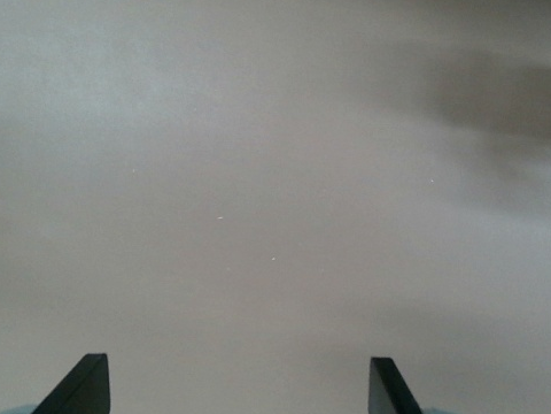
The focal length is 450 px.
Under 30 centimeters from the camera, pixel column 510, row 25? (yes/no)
No.
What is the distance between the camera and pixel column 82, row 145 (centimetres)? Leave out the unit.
58.5
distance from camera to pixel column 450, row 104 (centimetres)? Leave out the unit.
57.7
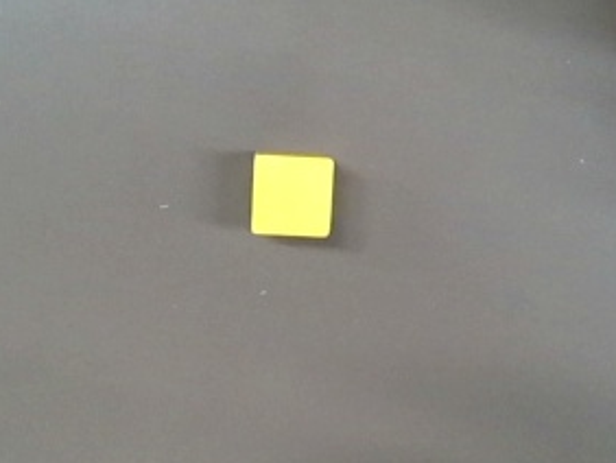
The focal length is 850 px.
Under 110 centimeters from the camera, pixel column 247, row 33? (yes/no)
Yes.
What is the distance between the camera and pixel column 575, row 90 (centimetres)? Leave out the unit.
56.9
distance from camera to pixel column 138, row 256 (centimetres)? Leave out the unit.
57.7
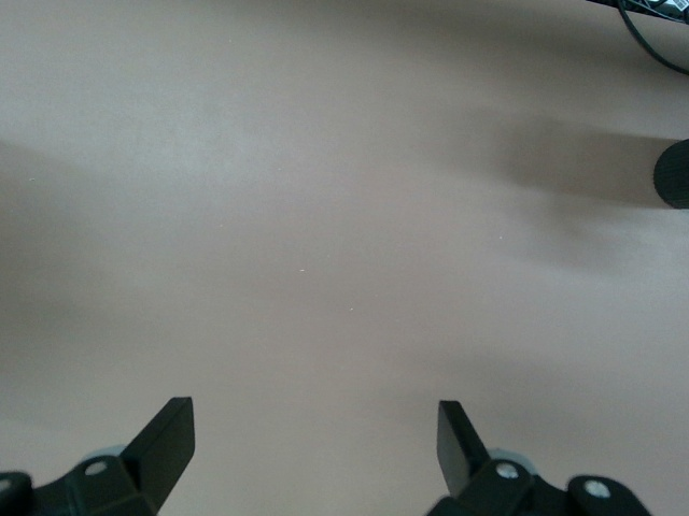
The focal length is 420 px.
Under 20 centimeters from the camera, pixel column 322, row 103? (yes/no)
No.
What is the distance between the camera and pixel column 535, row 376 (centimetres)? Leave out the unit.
59.8
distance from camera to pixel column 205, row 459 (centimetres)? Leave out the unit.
61.6
